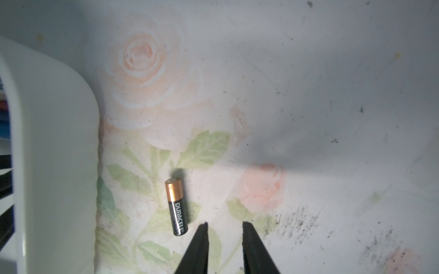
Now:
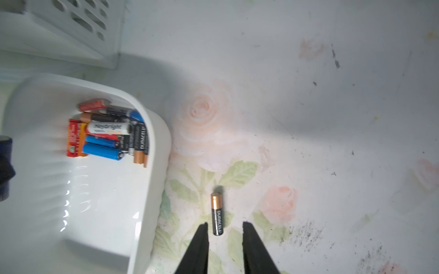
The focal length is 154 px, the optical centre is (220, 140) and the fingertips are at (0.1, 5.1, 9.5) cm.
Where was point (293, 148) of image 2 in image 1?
[279, 108]
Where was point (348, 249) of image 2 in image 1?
[350, 236]
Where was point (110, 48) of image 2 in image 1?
out of view
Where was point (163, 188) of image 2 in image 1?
[96, 178]
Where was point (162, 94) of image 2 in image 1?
[77, 35]
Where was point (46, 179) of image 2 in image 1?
out of view
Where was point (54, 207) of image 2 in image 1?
out of view
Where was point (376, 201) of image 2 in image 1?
[388, 175]
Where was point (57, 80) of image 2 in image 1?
out of view
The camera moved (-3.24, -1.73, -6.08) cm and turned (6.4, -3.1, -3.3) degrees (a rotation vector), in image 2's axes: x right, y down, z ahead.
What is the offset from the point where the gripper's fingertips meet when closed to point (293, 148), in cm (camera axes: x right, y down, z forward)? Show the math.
Same point in image 1: (279, 108)
Lens distortion: small, but non-square pixels can throw off triangulation
Depth: about 19.3 cm
Right of the camera = (x - centre x) * depth / focal length = (293 - 220) * 19.3 / 154 = 9.1 cm
Down from the camera = (y - centre y) * depth / focal length = (148 - 140) * 19.3 / 154 = 1.0 cm
From the fingertips = (right, down, depth) - fingertips = (9.1, 1.0, 19.3) - (0.1, 5.1, 9.5) = (9.0, -4.1, 9.8) cm
Between the fingers? no
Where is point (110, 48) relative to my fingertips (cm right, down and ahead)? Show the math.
Same point in image 1: out of view, so can't triangulate
Depth: about 19.8 cm
Right of the camera: about -14.2 cm
Down from the camera: about -11.1 cm
From the fingertips = (right, down, depth) - fingertips = (-14.2, -11.1, 19.8) - (0.1, 5.1, 9.5) = (-14.3, -16.2, 10.3) cm
Between the fingers? no
